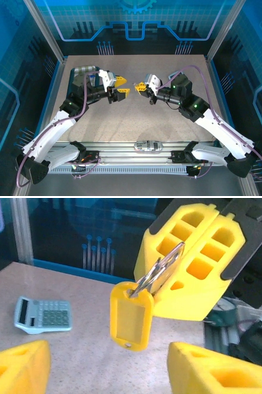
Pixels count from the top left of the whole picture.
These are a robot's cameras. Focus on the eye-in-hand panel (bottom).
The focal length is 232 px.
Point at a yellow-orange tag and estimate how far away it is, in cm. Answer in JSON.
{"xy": [131, 316], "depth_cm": 11.2}
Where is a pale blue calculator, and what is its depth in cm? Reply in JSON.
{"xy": [43, 314], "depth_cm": 61.8}
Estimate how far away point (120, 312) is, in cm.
11.3
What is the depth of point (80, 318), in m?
0.642
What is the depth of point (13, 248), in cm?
88.5
